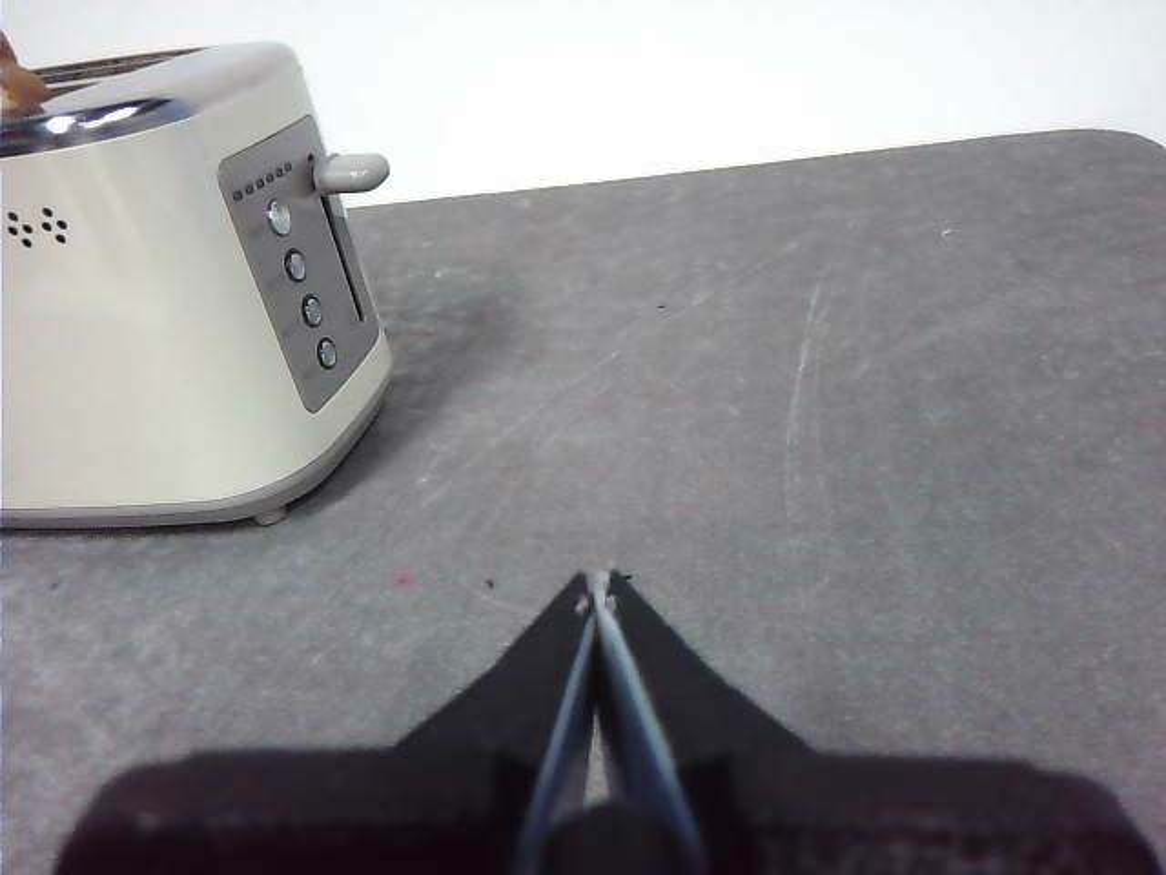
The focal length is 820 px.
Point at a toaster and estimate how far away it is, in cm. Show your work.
Pixel: (195, 347)
Edge pixels: (195, 50), (195, 522)
Size in the image = 522 − 50 = 472 px
True size ≈ 19.8 cm
Depth = focal length × true size / size in the image = 820 × 19.8 / 472 = 34.4 cm
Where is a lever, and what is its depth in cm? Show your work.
Pixel: (341, 174)
Edge pixels: (313, 176), (388, 171)
Size in the image = √((388 − 313)² + (176 − 171)²) = 75 px
True size ≈ 3.1 cm
Depth = focal length × true size / size in the image = 820 × 3.1 / 75 = 33.9 cm
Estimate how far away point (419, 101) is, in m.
0.735
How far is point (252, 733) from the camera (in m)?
0.273
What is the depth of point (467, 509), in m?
0.361
